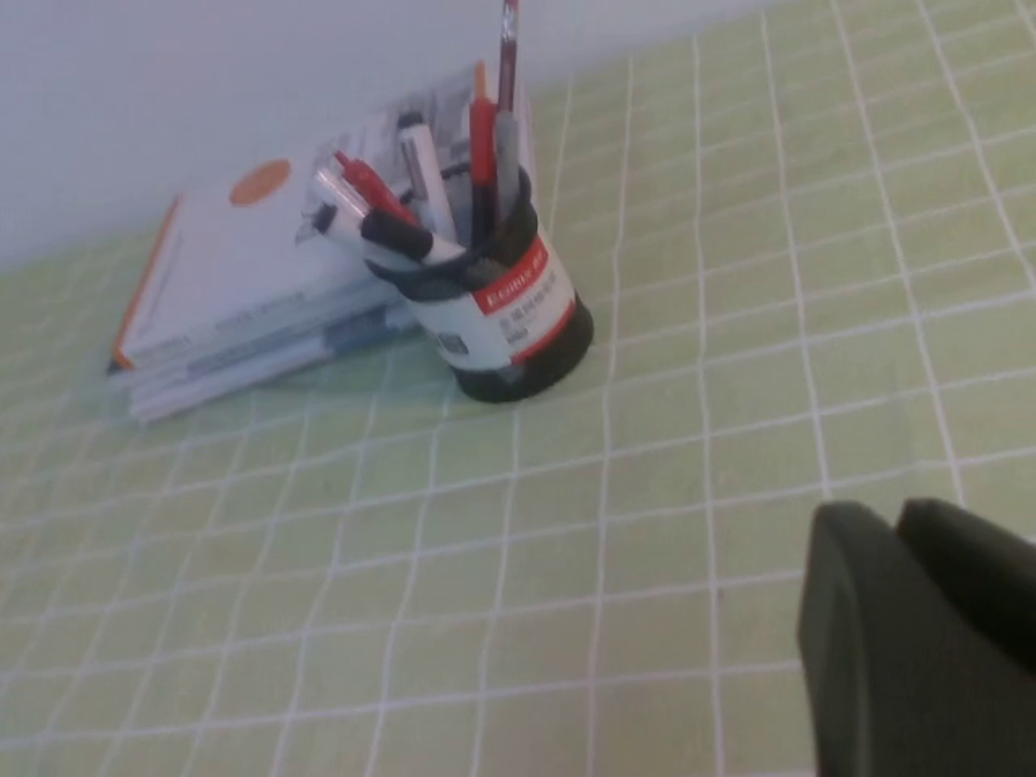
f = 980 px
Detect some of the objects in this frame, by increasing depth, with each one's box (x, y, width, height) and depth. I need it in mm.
- marker pen: [312, 204, 151, 68]; 432 mm
- marker pen: [314, 168, 57, 54]; 463 mm
- marker pen: [333, 151, 85, 74]; 465 mm
- marker pen: [494, 110, 26, 112]; 468 mm
- marker pen: [469, 97, 28, 151]; 476 mm
- black pen holder cup: [367, 170, 227, 233]; 479 mm
- marker pen: [397, 112, 61, 131]; 490 mm
- white book: [108, 285, 295, 105]; 596 mm
- white book: [113, 66, 363, 303]; 634 mm
- white book: [130, 304, 284, 118]; 636 mm

